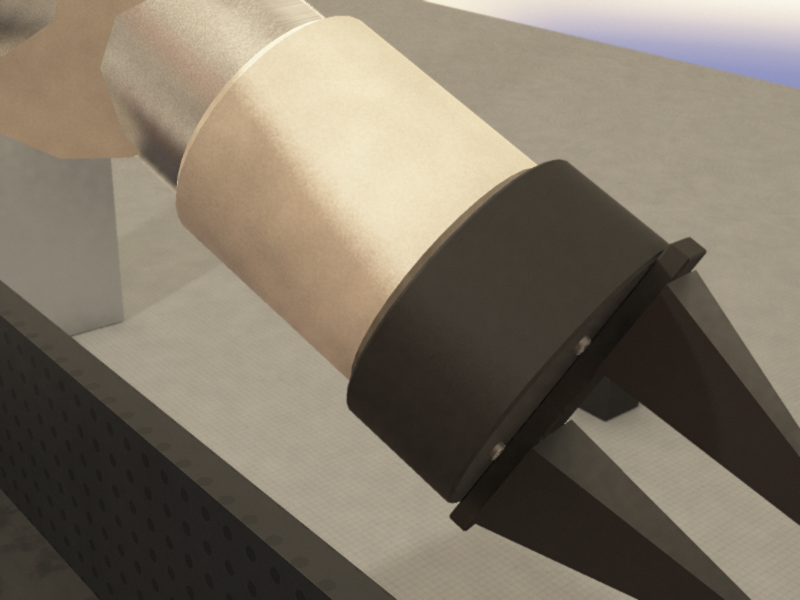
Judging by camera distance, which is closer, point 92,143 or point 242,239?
point 242,239

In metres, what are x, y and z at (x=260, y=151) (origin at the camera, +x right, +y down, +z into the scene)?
(-0.033, -0.036, 0.278)

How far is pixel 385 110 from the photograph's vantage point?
27.9cm

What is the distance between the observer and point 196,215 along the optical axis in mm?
296

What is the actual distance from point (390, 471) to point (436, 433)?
1654 mm

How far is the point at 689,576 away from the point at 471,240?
0.315 feet

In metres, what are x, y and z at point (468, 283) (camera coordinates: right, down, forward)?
(0.015, -0.004, 0.256)

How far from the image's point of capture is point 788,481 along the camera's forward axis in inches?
10.34

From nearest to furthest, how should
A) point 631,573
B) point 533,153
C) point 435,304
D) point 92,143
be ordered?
point 435,304 < point 631,573 < point 92,143 < point 533,153

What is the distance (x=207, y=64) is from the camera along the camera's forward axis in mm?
290

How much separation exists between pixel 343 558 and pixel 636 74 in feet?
13.916

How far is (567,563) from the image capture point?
0.932 ft

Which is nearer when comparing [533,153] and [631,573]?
[631,573]

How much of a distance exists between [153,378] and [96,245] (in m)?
0.310

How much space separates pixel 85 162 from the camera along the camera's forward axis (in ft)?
7.245

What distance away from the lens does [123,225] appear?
2887mm

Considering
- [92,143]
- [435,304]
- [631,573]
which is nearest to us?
[435,304]

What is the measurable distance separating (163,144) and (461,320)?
98mm

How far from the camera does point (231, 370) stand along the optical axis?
220.5cm

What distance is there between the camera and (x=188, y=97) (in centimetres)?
29.1

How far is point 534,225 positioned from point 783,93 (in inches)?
169.61

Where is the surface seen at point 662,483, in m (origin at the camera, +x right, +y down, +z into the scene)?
(0.426, 0.298, 1.886)
